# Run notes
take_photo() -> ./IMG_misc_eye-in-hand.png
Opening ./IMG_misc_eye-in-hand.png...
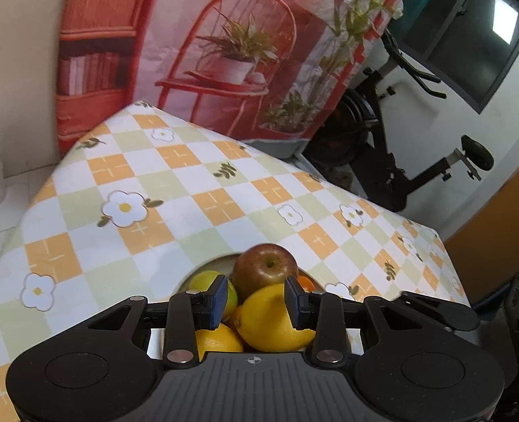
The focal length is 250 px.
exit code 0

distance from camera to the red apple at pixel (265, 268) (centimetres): 22.2
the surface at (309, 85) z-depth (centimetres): 101.7
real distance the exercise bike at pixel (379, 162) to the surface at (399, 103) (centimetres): 47.4
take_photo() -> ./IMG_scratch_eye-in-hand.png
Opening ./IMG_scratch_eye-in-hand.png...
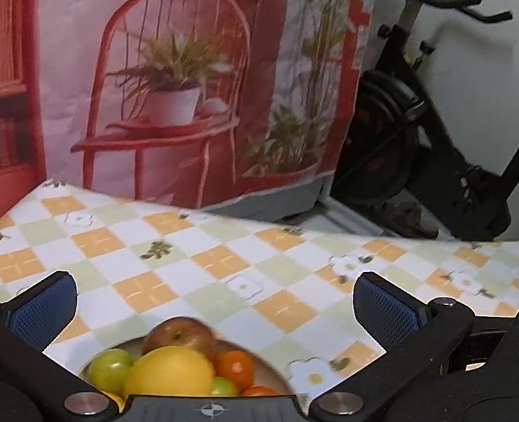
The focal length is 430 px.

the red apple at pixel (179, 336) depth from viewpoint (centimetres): 34.3
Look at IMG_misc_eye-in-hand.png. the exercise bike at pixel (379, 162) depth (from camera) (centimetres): 124.0
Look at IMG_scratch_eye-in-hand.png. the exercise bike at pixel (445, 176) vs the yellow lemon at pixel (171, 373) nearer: yellow lemon
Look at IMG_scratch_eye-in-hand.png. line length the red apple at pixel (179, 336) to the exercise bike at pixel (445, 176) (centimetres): 124.7
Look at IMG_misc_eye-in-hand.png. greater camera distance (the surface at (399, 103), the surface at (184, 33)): surface at (399, 103)
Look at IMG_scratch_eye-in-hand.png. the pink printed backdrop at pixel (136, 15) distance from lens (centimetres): 78.2
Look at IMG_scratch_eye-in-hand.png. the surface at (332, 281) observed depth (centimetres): 53.9
